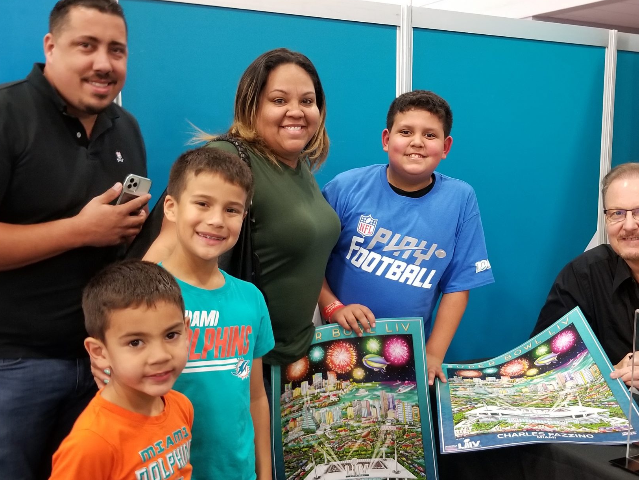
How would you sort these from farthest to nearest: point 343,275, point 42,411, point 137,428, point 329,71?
point 329,71 > point 343,275 > point 42,411 > point 137,428

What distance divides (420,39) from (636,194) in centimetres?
111

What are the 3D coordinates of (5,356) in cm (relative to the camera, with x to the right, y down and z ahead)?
(-69, 26, 152)

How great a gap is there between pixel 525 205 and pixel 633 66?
91cm

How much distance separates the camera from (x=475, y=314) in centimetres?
285

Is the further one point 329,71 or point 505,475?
point 329,71

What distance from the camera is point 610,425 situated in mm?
1524

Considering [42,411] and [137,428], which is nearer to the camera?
[137,428]

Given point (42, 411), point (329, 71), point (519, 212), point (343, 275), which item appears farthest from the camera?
point (519, 212)

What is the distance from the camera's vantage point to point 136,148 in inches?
70.3

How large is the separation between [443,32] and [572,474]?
1.83 metres

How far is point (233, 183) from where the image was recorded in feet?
4.65

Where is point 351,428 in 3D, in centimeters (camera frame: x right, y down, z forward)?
(8, 47, 164)

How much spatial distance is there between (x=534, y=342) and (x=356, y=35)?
133 cm

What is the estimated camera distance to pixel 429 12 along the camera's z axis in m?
2.60

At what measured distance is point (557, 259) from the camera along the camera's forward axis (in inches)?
119

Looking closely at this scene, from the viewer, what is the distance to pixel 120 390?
4.06ft

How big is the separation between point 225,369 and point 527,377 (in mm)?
828

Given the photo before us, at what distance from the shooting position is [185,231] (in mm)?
1389

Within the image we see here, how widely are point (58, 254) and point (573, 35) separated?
7.90ft

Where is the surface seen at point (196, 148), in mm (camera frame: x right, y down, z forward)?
(-276, -206, 1522)

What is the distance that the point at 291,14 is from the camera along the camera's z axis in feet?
7.70

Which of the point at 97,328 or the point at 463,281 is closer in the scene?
the point at 97,328
